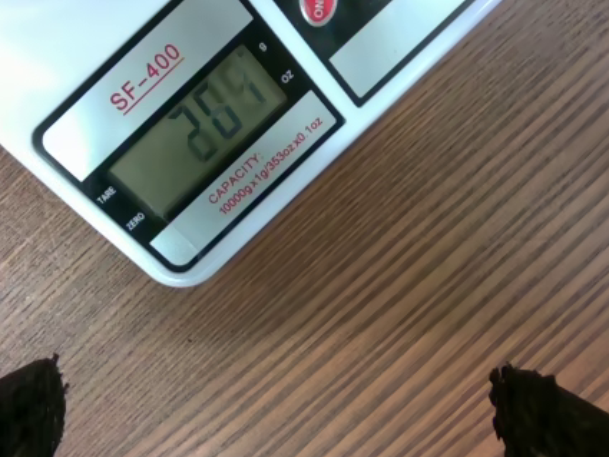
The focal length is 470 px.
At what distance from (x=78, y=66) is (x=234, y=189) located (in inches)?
2.03

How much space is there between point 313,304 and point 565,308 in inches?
3.94

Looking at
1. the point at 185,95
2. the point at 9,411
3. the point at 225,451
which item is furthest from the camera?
the point at 225,451

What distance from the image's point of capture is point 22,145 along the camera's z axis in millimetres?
118

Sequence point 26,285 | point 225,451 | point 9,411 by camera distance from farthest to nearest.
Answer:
point 225,451
point 26,285
point 9,411

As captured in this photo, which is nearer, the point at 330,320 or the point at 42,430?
the point at 42,430

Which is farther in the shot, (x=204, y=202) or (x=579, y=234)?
(x=579, y=234)

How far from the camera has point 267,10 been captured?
0.409 ft

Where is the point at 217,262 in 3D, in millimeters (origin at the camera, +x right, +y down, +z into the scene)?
(-26, 10, 140)

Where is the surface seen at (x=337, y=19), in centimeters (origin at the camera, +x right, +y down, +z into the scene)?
(0.9, -5.9, 13.0)

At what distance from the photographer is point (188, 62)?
0.123m

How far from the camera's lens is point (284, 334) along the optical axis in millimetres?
165

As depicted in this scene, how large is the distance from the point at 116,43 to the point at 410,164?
0.099 meters

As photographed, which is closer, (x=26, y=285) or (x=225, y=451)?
(x=26, y=285)

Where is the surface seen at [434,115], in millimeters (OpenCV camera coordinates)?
(44, -39, 160)

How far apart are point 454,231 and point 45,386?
0.135m

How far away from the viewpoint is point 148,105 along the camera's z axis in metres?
0.123

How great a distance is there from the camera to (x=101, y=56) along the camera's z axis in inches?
4.62

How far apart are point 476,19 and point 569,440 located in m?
0.117

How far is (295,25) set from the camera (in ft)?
0.419

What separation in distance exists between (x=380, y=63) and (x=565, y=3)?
7.7cm

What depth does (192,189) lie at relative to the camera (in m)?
0.132

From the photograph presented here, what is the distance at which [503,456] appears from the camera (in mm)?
190
